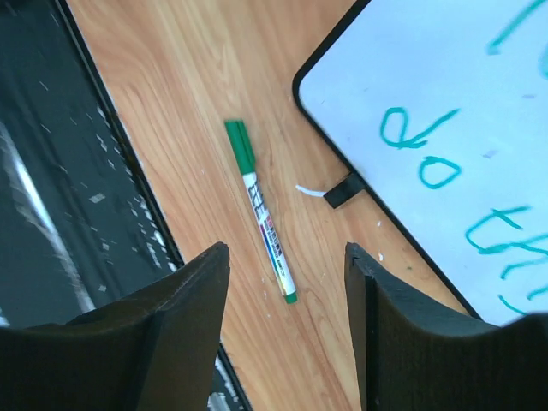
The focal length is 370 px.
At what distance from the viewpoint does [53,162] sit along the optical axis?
0.264m

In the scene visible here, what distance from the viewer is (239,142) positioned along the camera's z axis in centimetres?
26.3

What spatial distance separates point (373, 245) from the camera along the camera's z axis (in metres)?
0.284

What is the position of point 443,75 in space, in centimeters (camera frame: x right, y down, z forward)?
(8.7, -6.7, 18.3)

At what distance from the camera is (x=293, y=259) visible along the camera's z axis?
279 millimetres

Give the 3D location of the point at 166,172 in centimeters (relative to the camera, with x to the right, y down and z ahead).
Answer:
(-7.7, -2.4, 27.1)

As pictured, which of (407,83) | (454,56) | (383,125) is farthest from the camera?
(383,125)

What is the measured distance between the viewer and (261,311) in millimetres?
279

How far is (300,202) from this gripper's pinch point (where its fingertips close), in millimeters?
131

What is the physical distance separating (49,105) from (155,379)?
25.1 centimetres

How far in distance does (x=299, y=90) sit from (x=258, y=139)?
50 millimetres

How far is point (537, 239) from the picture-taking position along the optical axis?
0.658ft

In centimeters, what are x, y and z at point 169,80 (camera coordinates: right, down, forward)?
(-7.4, -9.0, 26.9)

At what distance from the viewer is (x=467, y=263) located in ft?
0.788

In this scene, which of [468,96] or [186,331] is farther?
[468,96]

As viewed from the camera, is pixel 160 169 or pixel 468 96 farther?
pixel 160 169

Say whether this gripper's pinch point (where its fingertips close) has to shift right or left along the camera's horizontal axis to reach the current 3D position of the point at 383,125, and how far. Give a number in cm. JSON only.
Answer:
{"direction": "right", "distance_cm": 6.1}

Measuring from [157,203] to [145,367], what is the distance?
21.4 centimetres

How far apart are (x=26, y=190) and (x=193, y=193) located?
111 mm

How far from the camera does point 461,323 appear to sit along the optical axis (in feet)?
0.221

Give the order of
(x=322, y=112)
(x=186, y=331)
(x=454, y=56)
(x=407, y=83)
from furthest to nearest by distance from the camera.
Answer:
(x=322, y=112) > (x=407, y=83) > (x=454, y=56) > (x=186, y=331)

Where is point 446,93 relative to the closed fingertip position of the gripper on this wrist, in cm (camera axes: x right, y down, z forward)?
(8.6, -7.8, 3.8)

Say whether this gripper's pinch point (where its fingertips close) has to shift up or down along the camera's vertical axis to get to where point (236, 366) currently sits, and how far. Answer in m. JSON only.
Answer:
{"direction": "down", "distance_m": 0.102}

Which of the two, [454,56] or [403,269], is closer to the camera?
[454,56]

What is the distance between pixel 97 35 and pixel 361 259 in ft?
0.821

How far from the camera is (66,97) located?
10.38 inches

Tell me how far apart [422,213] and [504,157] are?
0.066m
